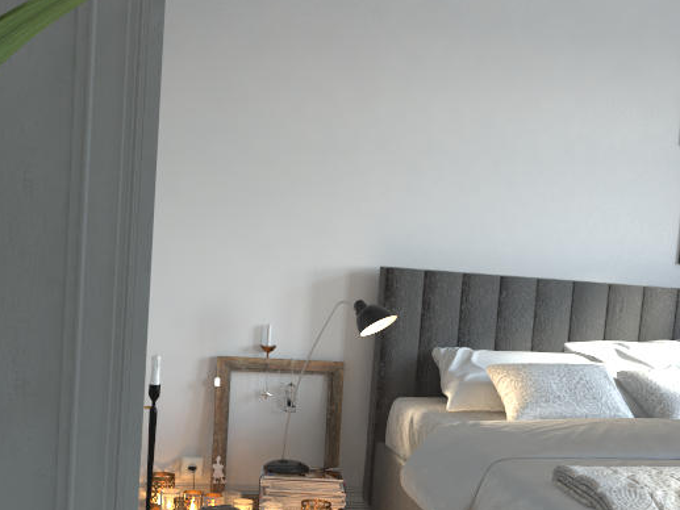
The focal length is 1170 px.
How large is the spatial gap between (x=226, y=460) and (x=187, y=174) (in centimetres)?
119

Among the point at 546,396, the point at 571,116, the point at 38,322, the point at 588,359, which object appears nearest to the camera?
the point at 38,322

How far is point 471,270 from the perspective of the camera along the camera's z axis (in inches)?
199

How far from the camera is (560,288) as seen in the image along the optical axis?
497cm

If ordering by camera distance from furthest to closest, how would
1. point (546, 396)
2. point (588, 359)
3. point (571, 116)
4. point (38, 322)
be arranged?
point (571, 116), point (588, 359), point (546, 396), point (38, 322)

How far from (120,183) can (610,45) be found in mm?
4383

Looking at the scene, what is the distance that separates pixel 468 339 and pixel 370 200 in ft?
2.35

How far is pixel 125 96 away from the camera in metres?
1.06

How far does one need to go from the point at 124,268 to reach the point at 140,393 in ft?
0.37

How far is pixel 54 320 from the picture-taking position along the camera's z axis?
1061 millimetres

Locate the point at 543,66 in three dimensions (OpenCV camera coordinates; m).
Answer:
(0.88, -0.81, 5.08)

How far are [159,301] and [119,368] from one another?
12.3ft

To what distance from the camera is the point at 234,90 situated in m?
4.81

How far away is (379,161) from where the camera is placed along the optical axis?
495cm

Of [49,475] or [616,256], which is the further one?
[616,256]

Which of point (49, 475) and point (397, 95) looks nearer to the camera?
point (49, 475)

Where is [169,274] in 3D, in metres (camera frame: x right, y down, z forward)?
(-0.68, 0.08, 4.79)

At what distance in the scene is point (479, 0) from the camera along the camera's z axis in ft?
16.4

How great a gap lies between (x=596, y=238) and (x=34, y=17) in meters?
4.72

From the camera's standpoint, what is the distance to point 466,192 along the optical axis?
5030 mm

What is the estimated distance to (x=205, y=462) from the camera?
4.86 m

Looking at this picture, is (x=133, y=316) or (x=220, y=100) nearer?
(x=133, y=316)

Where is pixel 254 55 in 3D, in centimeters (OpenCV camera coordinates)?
(-34, -79, 482)
